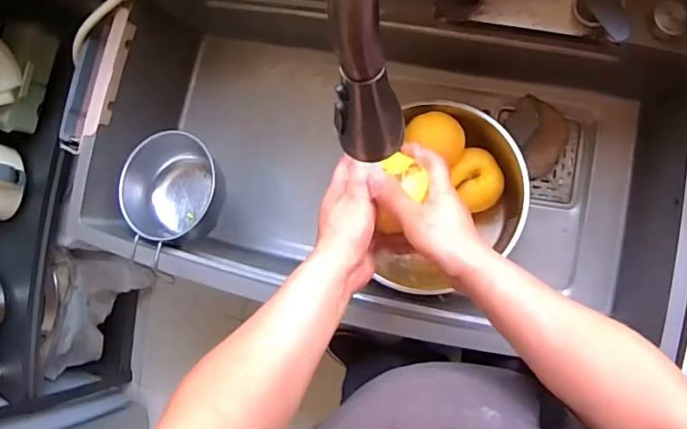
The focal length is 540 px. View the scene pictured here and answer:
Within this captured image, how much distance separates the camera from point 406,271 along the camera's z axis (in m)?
0.567

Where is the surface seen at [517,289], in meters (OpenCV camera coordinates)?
(0.133, 0.061, 0.404)

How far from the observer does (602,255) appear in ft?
2.342

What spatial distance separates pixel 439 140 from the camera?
2.113 feet

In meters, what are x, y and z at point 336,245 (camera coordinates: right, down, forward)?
(-0.006, 0.026, 0.466)

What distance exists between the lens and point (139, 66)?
2.420 ft

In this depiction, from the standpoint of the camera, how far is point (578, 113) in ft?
2.402

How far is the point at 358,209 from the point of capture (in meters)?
0.481

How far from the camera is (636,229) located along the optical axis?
2.282 feet

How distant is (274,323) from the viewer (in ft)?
1.339

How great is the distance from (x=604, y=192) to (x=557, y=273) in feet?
0.447

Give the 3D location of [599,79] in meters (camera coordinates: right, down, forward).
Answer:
(0.382, -0.195, 0.724)

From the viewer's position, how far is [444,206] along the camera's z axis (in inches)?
18.51
